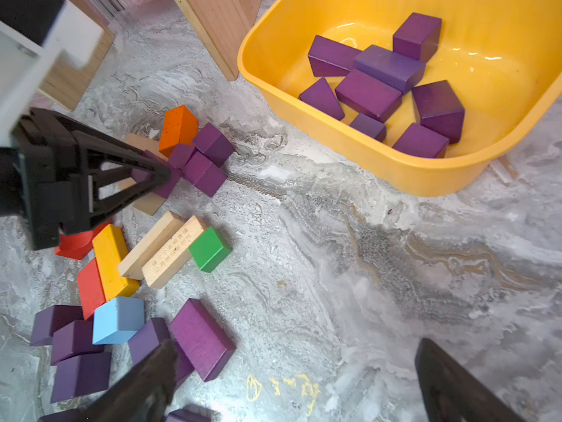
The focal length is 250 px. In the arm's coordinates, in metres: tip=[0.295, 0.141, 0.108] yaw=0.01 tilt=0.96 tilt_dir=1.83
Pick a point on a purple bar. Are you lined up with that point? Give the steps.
Purple bar: pixel (332, 56)
Spot straight below the gripper: (338, 349)
Gap right in the image ≈ 0.020 m (measured parallel to the ground, though from here the point appears left of the landing spot)
Gap up in the image ≈ 0.255 m
Image right, in the arm's axes = (cos(yaw), sin(yaw)) = (cos(0.01), sin(0.01)) = (1.000, 0.010)
Image up, in the arm's axes = (-sin(yaw), cos(yaw)) = (-0.010, 1.000)
Move = gap right * image right + gap up * image up = 0.020 * (1.000, 0.010) + 0.255 * (-0.010, 1.000) = (0.017, 0.255) m
Goal = tip + move = (0.295, 0.141) + (0.017, 0.255) = (0.312, 0.396) m
Distance to move = sqrt(0.017^2 + 0.255^2) = 0.256 m
Lined up (within 0.02 m)? 0.256 >= 0.02, so no
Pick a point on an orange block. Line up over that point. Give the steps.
Orange block: pixel (179, 131)
Spot straight below the gripper: (338, 349)
Gap right in the image ≈ -0.167 m
Gap up in the image ≈ 0.215 m
Image right, in the arm's axes = (cos(yaw), sin(yaw)) = (cos(0.01), sin(0.01)) = (1.000, 0.010)
Image up, in the arm's axes = (-sin(yaw), cos(yaw)) = (-0.010, 1.000)
Move = gap right * image right + gap up * image up = -0.167 * (1.000, 0.010) + 0.215 * (-0.010, 1.000) = (-0.169, 0.213) m
Goal = tip + move = (0.295, 0.141) + (-0.169, 0.213) = (0.126, 0.354) m
Distance to move = sqrt((-0.169)^2 + 0.213^2) = 0.272 m
Lined up before moving (within 0.02 m)? 0.272 >= 0.02, so no
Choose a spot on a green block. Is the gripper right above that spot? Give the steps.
Green block: pixel (210, 248)
Spot straight below the gripper: (338, 349)
Gap right in the image ≈ -0.111 m
Gap up in the image ≈ 0.079 m
Image right, in the arm's axes = (cos(yaw), sin(yaw)) = (cos(0.01), sin(0.01)) = (1.000, 0.010)
Image up, in the arm's axes = (-sin(yaw), cos(yaw)) = (-0.010, 1.000)
Move = gap right * image right + gap up * image up = -0.111 * (1.000, 0.010) + 0.079 * (-0.010, 1.000) = (-0.112, 0.078) m
Goal = tip + move = (0.295, 0.141) + (-0.112, 0.078) = (0.183, 0.219) m
Distance to move = sqrt((-0.112)^2 + 0.078^2) = 0.136 m
Lined up (within 0.02 m)? 0.136 >= 0.02, so no
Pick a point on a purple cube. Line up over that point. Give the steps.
Purple cube: pixel (438, 108)
Spot straight below the gripper: (338, 349)
Gap right in the image ≈ 0.097 m
Gap up in the image ≈ 0.159 m
Image right, in the arm's axes = (cos(yaw), sin(yaw)) = (cos(0.01), sin(0.01)) = (1.000, 0.010)
Image up, in the arm's axes = (-sin(yaw), cos(yaw)) = (-0.010, 1.000)
Move = gap right * image right + gap up * image up = 0.097 * (1.000, 0.010) + 0.159 * (-0.010, 1.000) = (0.095, 0.160) m
Goal = tip + move = (0.295, 0.141) + (0.095, 0.160) = (0.390, 0.301) m
Distance to move = sqrt(0.095^2 + 0.160^2) = 0.186 m
Lined up before moving (within 0.02 m)? 0.186 >= 0.02, so no
